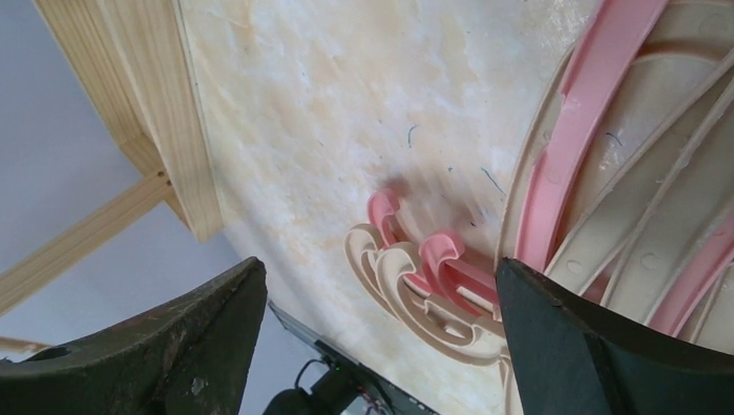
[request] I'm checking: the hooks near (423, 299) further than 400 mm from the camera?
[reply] no
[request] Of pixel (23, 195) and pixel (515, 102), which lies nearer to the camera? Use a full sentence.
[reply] Out of pixel (23, 195) and pixel (515, 102), closest to the camera is pixel (515, 102).
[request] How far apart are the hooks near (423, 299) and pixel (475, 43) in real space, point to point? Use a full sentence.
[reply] The vector from the hooks near (423, 299) to pixel (475, 43) has a length of 140 mm.
